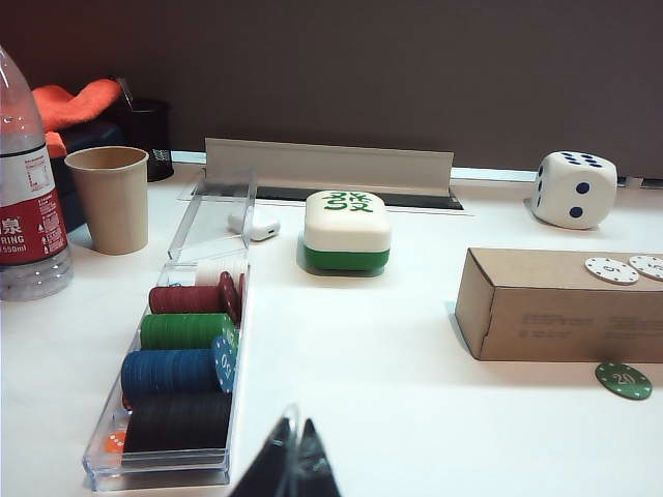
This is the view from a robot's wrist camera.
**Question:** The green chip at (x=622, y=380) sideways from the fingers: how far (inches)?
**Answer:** Right 8.6 inches

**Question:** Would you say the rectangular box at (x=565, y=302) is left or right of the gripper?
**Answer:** Right

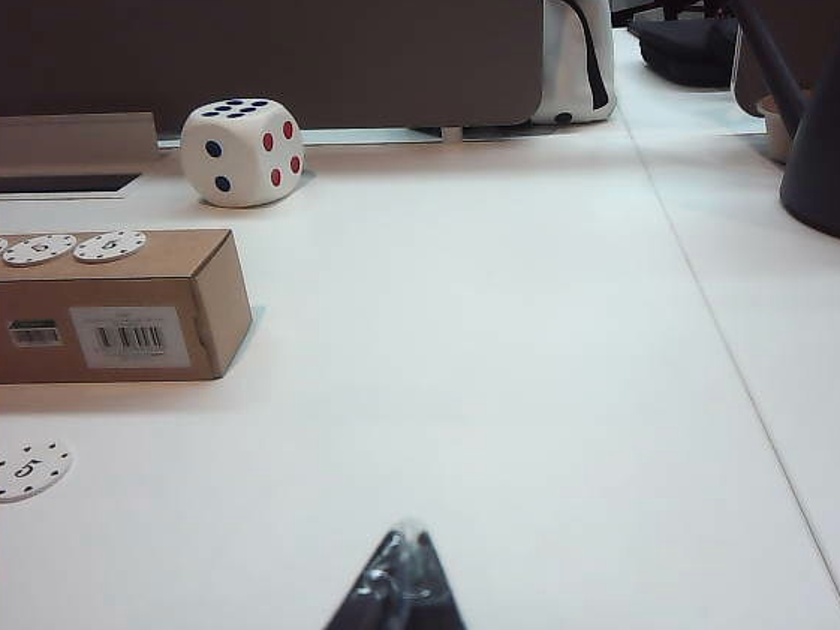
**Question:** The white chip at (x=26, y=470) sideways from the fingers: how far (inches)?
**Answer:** Left 8.2 inches

